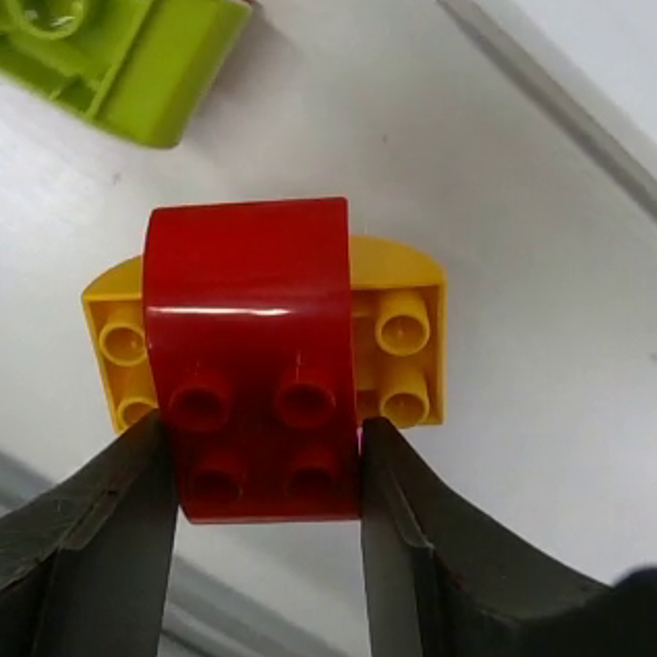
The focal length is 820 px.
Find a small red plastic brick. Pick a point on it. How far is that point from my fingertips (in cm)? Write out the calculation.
Where the fingertips would meet: pixel (268, 432), depth ≈ 14.9 cm
Small red plastic brick: pixel (247, 280), depth ≈ 12.2 cm
Forward = object depth - fingertip depth = 12.2 - 14.9 = -2.7 cm
Right of the fingertips ≈ -0.2 cm
Down from the fingertips ≈ -2.6 cm
Total distance = √(forward² + right² + down²) = √((-2.7)² + (-0.2)² + (-2.6)²) = 3.8 cm
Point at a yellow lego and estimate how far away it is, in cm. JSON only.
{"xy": [394, 280], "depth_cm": 13.8}
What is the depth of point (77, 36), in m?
0.14
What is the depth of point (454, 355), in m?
0.22
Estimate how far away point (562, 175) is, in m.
0.20
